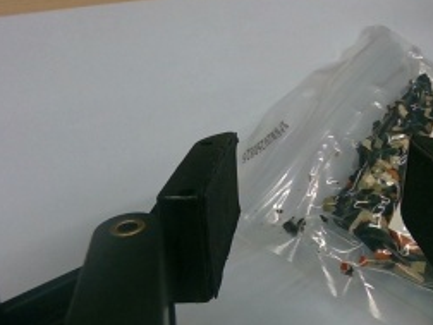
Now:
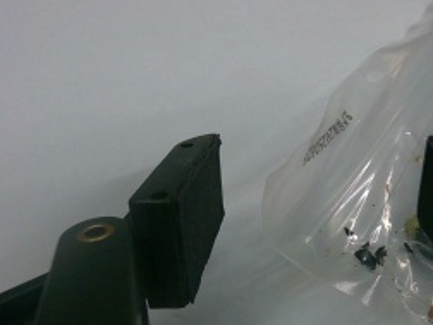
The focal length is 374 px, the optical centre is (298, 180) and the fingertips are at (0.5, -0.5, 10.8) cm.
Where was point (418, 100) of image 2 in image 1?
[342, 109]
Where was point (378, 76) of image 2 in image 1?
[313, 92]
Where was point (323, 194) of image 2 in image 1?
[261, 184]
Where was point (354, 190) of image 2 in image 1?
[285, 180]
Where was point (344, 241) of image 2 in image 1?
[275, 217]
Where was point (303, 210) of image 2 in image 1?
[243, 196]
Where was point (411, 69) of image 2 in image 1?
[341, 85]
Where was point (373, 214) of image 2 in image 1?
[298, 196]
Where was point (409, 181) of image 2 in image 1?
[331, 172]
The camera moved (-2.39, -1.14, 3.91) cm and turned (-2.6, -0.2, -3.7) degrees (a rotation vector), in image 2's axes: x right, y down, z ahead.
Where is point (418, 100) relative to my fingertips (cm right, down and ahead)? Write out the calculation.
Match in image 1: (342, 109)
Lens distortion: small
Without the rotation = (342, 109) rotated by (2.6, 0.2, 3.7) degrees = (349, 94)
Parallax in x = 349 - 418 = -69 px
Pixels from centre = 349 - 298 = 51 px
Depth = (focal length * move right - pixels from centre * move ahead) / parallax = (374 * (-2.39) - 51 * 3.91) / (-69) = (-893.86 - 199.41) / (-69) = -1093.27 / (-69) = 15.8 cm
Right of the camera = (x - centre x) * depth / focal length = (418 - 298) * 15.8 / 374 = 5.1 cm
Down from the camera = (y - centre y) * depth / focal length = (100 - 180) * 15.8 / 374 = -3.4 cm
From the fingertips = (right, down, depth) - fingertips = (5.1, -3.4, 15.8) - (0.5, -0.5, 10.8) = (4.6, -2.9, 5.0) cm
Between the fingers? no
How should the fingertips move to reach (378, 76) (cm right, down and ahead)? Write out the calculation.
Match in image 1: (313, 92)
Lens distortion: small
Without the rotation = (313, 92) rotated by (2.6, 0.2, 3.7) degrees = (321, 75)
Parallax in x = 321 - 378 = -57 px
Pixels from centre = 321 - 298 = 23 px
Depth = (focal length * move right - pixels from centre * move ahead) / parallax = (374 * (-2.39) - 23 * 3.91) / (-57) = (-893.86 - 89.93) / (-57) = -983.79 / (-57) = 17.3 cm
Right of the camera = (x - centre x) * depth / focal length = (378 - 298) * 17.3 / 374 = 3.7 cm
Down from the camera = (y - centre y) * depth / focal length = (76 - 180) * 17.3 / 374 = -4.8 cm
From the fingertips = (right, down, depth) - fingertips = (3.7, -4.8, 17.3) - (0.5, -0.5, 10.8) = (3.2, -4.3, 6.5) cm
Between the fingers? no
